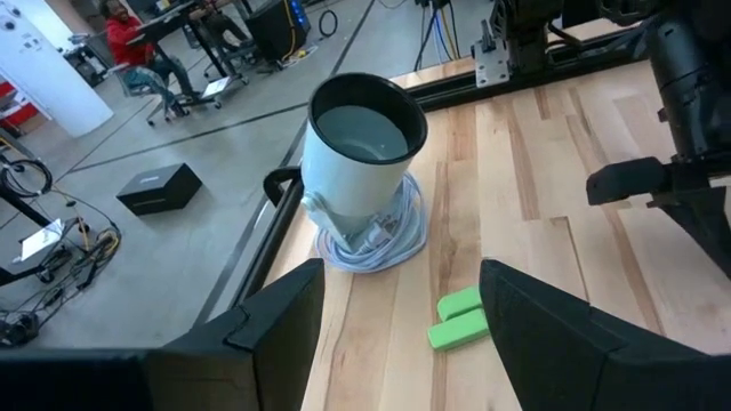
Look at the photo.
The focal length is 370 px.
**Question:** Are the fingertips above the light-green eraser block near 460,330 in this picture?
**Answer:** yes

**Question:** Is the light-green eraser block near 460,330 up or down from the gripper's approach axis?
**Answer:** down

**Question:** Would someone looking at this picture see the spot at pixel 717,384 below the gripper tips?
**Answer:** yes

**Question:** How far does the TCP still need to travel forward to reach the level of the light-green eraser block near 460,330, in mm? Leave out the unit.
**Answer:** 172

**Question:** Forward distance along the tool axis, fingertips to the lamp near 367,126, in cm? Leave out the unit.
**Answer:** 31.4

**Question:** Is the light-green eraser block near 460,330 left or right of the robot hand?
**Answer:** right

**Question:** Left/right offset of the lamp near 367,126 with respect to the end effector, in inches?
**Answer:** left by 0.5

